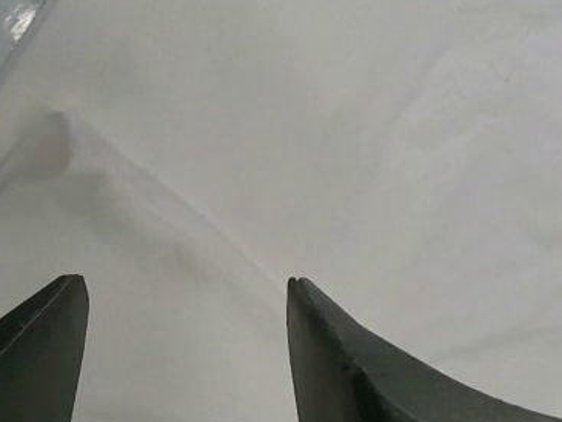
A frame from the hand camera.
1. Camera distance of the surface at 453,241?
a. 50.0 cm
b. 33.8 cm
b. 33.8 cm
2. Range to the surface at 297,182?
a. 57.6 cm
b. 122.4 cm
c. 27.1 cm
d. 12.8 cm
c. 27.1 cm
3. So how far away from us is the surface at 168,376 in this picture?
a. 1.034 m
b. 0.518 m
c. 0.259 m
c. 0.259 m
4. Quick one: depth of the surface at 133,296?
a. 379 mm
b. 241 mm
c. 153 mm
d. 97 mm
b. 241 mm
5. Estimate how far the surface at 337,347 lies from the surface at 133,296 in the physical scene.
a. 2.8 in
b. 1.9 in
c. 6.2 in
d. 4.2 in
c. 6.2 in
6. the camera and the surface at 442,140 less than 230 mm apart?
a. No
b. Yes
a. No
